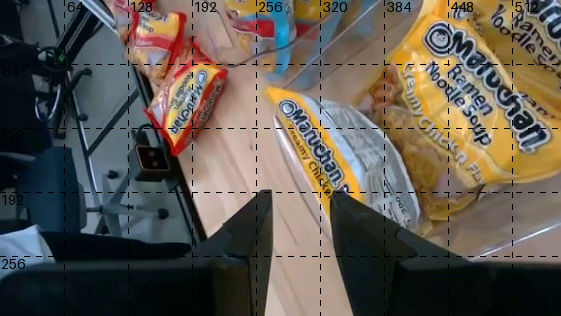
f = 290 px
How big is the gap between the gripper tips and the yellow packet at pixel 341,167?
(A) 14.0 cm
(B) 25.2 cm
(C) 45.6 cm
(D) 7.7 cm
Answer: D
